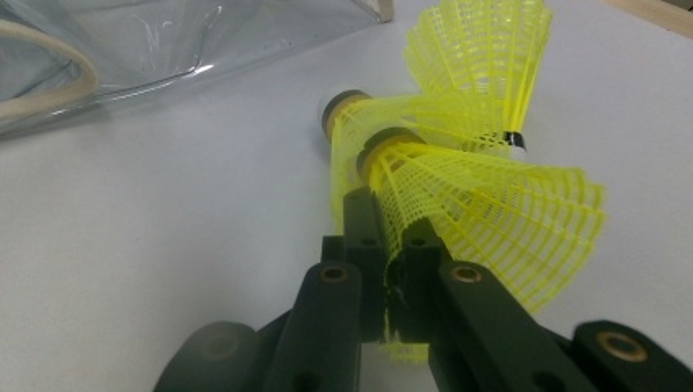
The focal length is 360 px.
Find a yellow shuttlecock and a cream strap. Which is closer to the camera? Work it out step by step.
Yellow shuttlecock: at (478, 40), depth: about 14.1 cm
Cream strap: at (31, 103), depth: about 16.4 cm
Compare the depths: 14.1 < 16.4
Closer to the camera: yellow shuttlecock
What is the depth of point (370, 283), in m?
0.08
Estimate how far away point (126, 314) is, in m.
0.12
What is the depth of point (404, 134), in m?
0.12
